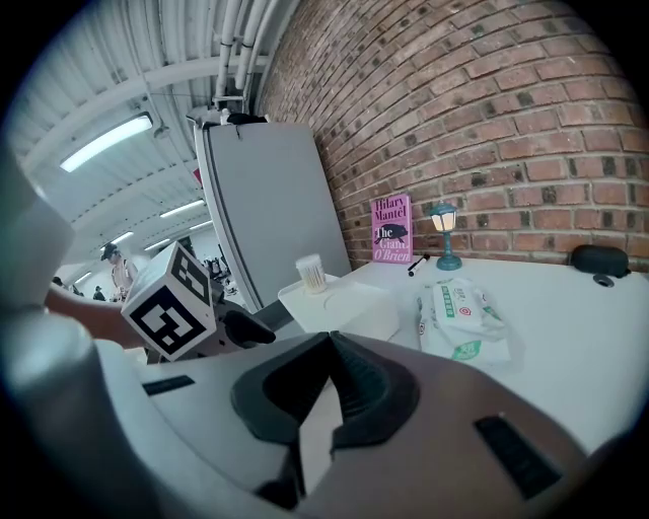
What is the distance between the camera and the point at column 351, row 182 (inches)? Digits only.
26.9
Does the point at column 202, row 206 appear deeper in the image than the point at column 248, row 344?
yes
How far into the scene is the point at column 361, row 223, counting from the camera (inches)? Digits only.
28.9
What depth does the camera see the point at column 357, row 159 at (inches)? Digits only.
23.5
What depth does the camera see the point at column 387, row 299 at (inches)? Digits only.
8.7
